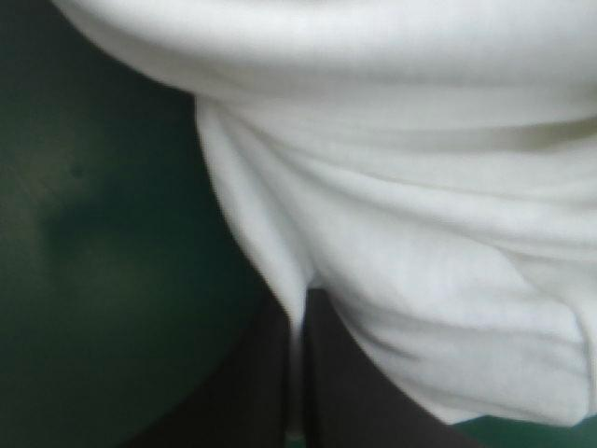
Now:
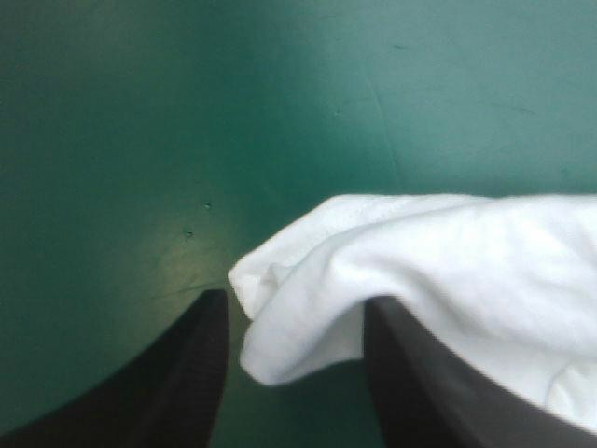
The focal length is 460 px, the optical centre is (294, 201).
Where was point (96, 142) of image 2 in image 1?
out of view
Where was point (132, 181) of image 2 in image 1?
out of view
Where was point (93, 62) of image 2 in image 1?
out of view
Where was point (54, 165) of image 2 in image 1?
out of view
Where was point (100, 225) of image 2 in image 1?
out of view
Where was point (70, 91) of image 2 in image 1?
out of view
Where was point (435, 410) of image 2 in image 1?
on the gripper
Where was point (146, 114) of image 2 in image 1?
out of view
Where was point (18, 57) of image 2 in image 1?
out of view
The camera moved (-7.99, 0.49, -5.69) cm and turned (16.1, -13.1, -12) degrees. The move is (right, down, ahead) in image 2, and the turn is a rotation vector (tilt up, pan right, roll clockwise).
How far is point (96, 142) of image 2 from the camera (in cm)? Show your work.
Match in image 1: out of view, so can't triangulate
Depth by eye ~ 18.0 cm
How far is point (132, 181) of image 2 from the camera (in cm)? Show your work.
Match in image 1: out of view, so can't triangulate
Depth by eye ~ 17.9 cm
